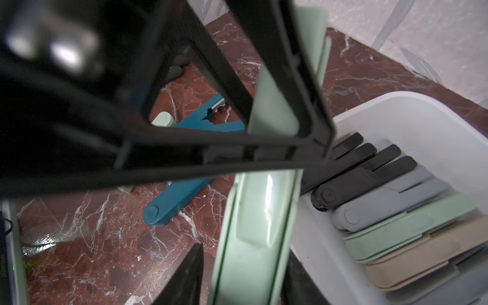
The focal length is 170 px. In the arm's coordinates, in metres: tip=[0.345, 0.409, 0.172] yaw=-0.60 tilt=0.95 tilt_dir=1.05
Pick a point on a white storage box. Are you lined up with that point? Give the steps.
White storage box: at (404, 119)
Spot straight below the gripper: (239, 251)
Gap right in the image ≈ 0.217 m
Gap up in the image ≈ 0.152 m
Image right, in the arm's axes = (cos(yaw), sin(yaw)) = (cos(-0.60), sin(-0.60)) = (0.825, -0.565)
Image up, in the arm's axes = (-sin(yaw), cos(yaw)) = (0.565, 0.825)
Move = gap right × image right + gap up × image up = 0.217 × (0.825, -0.565) + 0.152 × (0.565, 0.825) = (0.265, 0.003) m
Goal = tip + move = (0.345, 0.409) + (0.265, 0.003) = (0.610, 0.412) m
Distance to move = √(0.265² + 0.003²) = 0.265 m
Lined up (within 0.02 m)? 0.265 ≥ 0.02, so no
